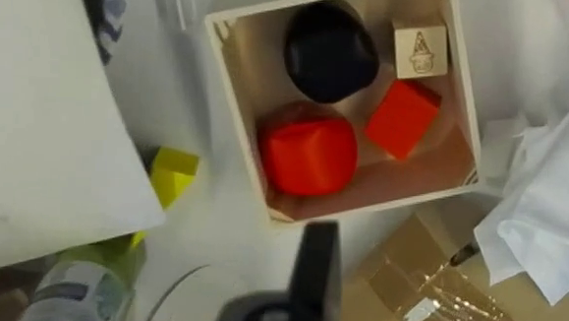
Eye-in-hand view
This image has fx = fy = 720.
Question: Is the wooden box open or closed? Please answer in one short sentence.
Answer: The wooden box is open.

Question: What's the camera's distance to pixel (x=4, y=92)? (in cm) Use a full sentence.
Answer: As far as I can tell, pixel (x=4, y=92) is 41.4 cm from the camera.

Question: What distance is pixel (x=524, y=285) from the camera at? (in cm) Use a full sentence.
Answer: Pixel (x=524, y=285) appears at a camera distance of 44.9 cm.

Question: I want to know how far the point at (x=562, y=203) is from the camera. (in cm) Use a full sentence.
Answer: The depth of the point at (x=562, y=203) is 40.1 cm.

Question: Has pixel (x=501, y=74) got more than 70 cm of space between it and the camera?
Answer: no

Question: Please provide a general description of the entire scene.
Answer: A wooden box holding several objects, some of them red, rests on a pale surface. Around it are a yellow block, a large white sheet-like item, a container with a label, some crumpled white material and brown packaging. A dark, blurry shape, possibly part of the gripper, appears at the bottom edge.

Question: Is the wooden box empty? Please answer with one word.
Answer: No

